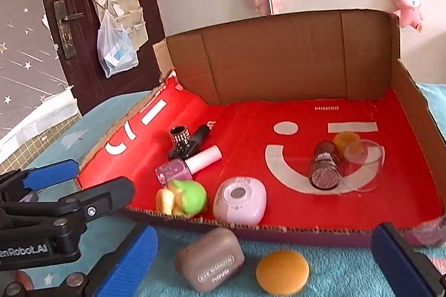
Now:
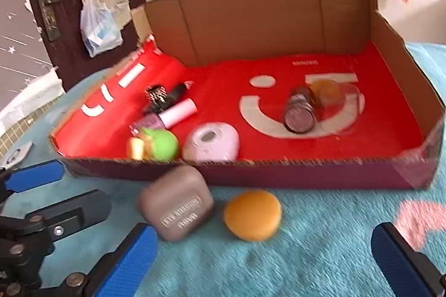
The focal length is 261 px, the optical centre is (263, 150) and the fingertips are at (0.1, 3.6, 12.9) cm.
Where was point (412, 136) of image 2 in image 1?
[430, 202]
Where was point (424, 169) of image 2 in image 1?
[439, 234]
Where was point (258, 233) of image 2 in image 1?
[287, 290]
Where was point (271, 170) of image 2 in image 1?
[301, 235]
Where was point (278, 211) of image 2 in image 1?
[306, 271]
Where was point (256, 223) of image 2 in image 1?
[286, 282]
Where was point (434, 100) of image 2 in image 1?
out of view
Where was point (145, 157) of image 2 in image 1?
[175, 210]
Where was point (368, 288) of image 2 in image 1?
out of view
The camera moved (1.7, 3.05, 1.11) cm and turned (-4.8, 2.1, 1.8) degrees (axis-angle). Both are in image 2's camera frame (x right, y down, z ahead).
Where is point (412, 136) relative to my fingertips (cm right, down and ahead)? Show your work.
Match in image 1: (430, 202)
Lens distortion: too large to triangulate
Depth by eye: about 17.7 cm
Right of the camera: about 11.4 cm
Down from the camera: about -1.1 cm
From the fingertips = (right, down, depth) - fingertips = (11.4, -1.1, 17.7) - (0.1, 3.6, 12.9) = (11.3, -4.7, 4.8) cm
Would the fingertips close on that exact spot? no
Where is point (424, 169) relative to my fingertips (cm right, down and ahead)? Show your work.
Match in image 1: (439, 234)
Lens distortion: too large to triangulate
Depth by eye: about 14.3 cm
Right of the camera: about 10.2 cm
Down from the camera: about 1.2 cm
From the fingertips = (right, down, depth) - fingertips = (10.2, 1.2, 14.3) - (0.1, 3.6, 12.9) = (10.1, -2.4, 1.4) cm
Would the fingertips close on that exact spot? no
